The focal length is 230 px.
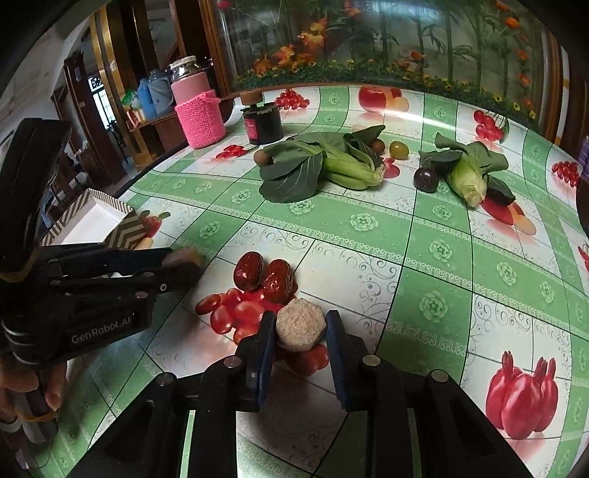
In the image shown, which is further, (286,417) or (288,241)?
(288,241)

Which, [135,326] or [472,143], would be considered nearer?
[135,326]

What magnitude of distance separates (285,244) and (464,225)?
0.162 metres

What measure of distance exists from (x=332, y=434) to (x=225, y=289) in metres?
0.116

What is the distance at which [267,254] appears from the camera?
16.9 centimetres

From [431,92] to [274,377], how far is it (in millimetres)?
1172

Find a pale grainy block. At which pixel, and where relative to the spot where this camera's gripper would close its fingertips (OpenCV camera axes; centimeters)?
(301,324), offset (0.1, -0.5, -1.9)

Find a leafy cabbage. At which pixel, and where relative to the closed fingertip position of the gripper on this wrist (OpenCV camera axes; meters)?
[317, 165], offset (0.017, -0.123, 0.062)

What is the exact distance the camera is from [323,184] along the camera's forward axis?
21.9 centimetres

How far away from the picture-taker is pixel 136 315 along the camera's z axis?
0.086 m

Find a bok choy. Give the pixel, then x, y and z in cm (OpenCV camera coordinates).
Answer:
[466, 176], at (16.7, -8.3, 16.5)

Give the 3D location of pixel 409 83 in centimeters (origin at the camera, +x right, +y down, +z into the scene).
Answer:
(51.0, -80.8, 69.2)

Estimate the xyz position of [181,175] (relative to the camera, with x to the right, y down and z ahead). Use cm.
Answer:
(-17.4, -13.0, 29.4)

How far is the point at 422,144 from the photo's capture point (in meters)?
0.272

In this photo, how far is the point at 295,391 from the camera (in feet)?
0.348

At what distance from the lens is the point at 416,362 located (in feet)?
0.345

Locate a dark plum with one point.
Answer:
[426, 179]

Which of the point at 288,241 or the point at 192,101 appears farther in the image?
the point at 192,101

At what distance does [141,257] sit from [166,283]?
0.138 feet

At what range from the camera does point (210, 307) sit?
14.6 cm

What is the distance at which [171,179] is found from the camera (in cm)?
29.5
